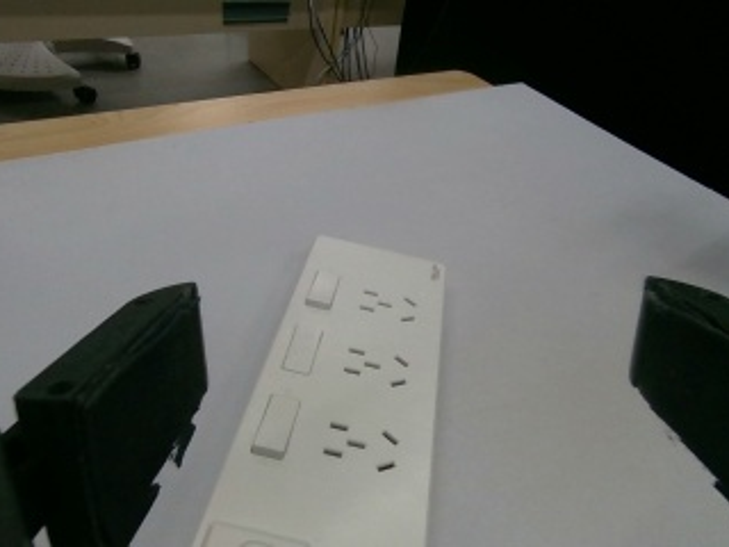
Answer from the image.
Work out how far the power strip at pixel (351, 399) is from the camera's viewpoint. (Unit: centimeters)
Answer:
23.1 centimeters
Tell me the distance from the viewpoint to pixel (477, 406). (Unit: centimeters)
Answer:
27.0 centimeters
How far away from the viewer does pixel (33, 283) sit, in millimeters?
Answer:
282 millimeters
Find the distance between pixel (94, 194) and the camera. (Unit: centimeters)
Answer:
34.8 centimeters
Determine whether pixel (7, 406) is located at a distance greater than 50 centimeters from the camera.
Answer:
No
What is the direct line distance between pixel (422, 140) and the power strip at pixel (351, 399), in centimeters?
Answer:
33.0 centimeters
